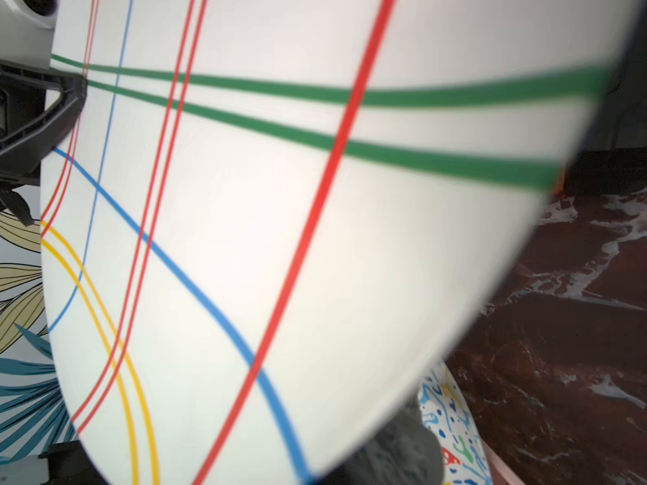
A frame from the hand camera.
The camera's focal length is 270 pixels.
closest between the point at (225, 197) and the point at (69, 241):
The point at (225, 197).
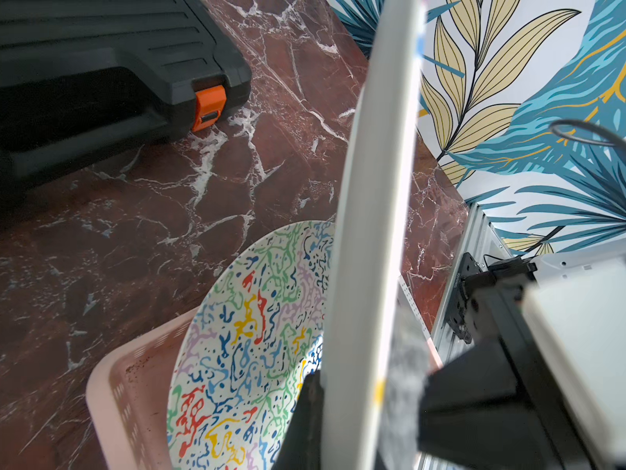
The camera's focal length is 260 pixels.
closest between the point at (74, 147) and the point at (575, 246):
The point at (74, 147).
